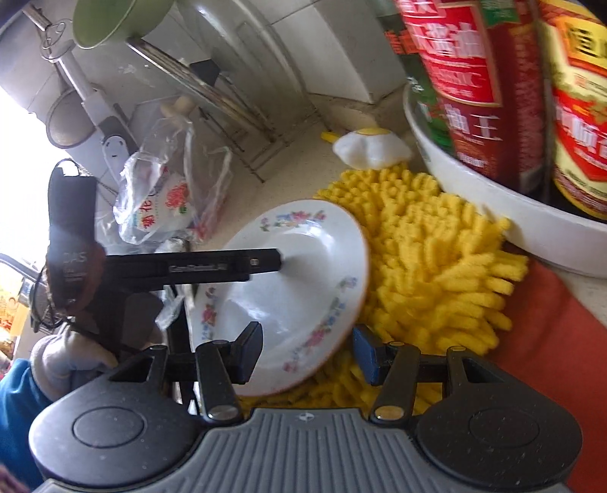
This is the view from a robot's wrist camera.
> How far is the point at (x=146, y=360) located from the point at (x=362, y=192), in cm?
That's roughly 20.3 cm.
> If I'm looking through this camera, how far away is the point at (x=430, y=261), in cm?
Around 15.0 cm.
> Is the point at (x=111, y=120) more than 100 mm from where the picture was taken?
Yes.
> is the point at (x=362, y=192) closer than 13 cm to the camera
No.
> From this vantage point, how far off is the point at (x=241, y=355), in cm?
I'd say 9.7 cm.
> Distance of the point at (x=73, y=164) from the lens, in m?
Around 0.373 m.
